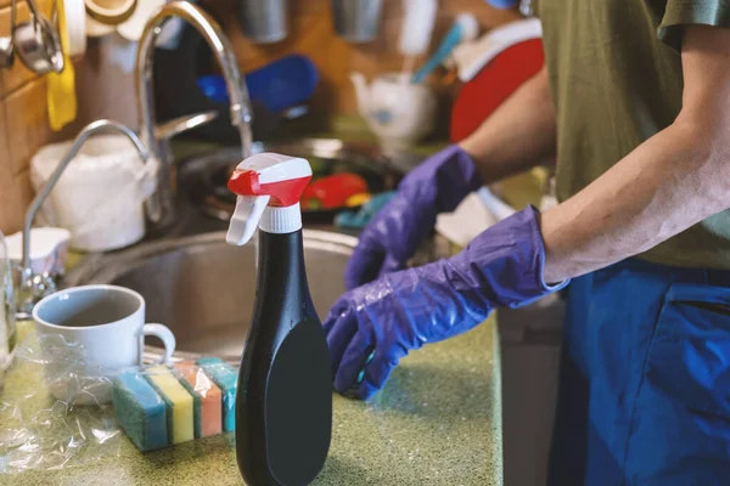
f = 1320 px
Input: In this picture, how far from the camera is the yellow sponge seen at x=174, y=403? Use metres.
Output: 1.20
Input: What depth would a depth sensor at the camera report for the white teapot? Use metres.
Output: 2.14
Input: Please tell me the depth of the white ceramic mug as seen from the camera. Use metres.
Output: 1.25
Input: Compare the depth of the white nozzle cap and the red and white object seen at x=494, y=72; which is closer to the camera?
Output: white nozzle cap
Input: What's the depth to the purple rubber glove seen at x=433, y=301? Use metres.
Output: 1.32
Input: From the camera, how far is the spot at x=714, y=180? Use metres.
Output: 1.22
